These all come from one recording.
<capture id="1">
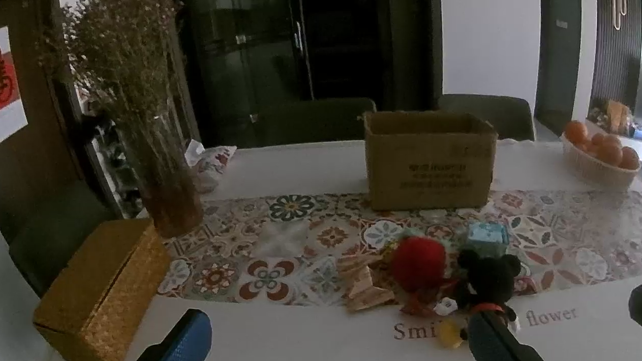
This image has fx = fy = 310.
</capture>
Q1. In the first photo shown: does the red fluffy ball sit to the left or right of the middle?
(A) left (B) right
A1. B

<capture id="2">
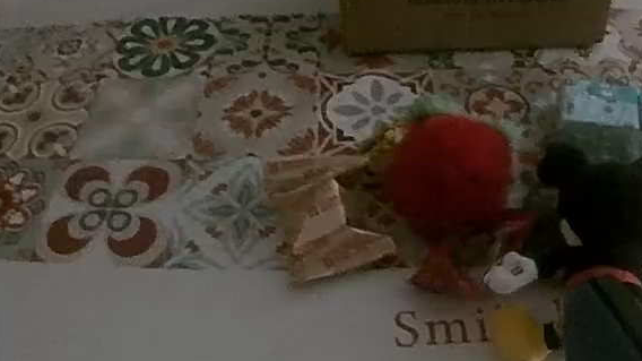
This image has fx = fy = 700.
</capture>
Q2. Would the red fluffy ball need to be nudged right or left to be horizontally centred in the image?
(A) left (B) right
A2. A

